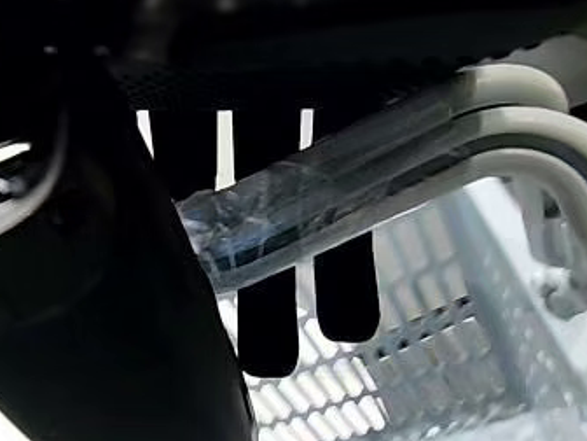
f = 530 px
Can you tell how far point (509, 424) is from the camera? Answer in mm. approx. 332 mm
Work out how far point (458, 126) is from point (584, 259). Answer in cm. approx. 3.8 cm
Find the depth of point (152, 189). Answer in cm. approx. 6.6 cm
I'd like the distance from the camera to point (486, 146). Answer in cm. approx. 8.9 cm
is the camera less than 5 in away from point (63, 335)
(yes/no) yes
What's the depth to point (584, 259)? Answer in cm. approx. 10.4 cm
